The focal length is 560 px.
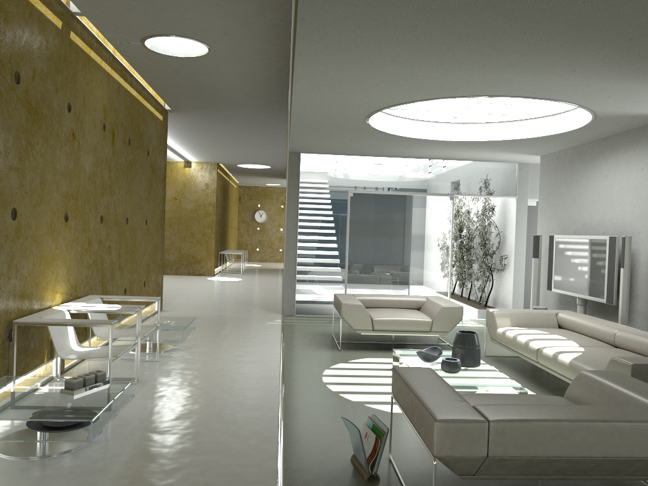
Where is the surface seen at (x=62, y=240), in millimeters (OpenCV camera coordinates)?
(-2361, -20, 5076)

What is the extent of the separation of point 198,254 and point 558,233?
10785 millimetres

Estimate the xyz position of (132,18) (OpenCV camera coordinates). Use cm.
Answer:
(-176, -207, 515)

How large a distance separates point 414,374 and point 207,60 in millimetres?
4590

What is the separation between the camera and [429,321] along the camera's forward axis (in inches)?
263

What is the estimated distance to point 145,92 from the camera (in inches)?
309

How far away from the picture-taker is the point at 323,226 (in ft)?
30.6

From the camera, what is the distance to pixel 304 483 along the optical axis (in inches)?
123

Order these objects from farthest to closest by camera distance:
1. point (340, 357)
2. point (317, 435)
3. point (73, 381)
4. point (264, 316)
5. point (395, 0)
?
point (264, 316) → point (340, 357) → point (317, 435) → point (73, 381) → point (395, 0)

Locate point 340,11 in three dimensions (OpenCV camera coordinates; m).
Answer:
(0.09, -1.36, 3.30)

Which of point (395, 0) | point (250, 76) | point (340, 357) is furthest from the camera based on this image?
point (250, 76)

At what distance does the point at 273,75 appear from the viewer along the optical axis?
6.90 metres

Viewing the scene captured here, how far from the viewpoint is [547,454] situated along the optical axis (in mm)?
2547

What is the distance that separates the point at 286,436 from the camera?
381 centimetres

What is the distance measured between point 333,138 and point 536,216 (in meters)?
4.19

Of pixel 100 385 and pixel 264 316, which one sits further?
pixel 264 316

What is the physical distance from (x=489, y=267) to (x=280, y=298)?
13.8 feet

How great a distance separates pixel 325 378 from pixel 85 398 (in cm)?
240

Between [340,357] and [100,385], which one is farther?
[340,357]

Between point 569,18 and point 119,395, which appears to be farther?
point 119,395

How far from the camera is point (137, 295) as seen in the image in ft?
25.4

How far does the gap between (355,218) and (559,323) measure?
3.91 m

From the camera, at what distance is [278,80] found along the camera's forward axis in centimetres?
710
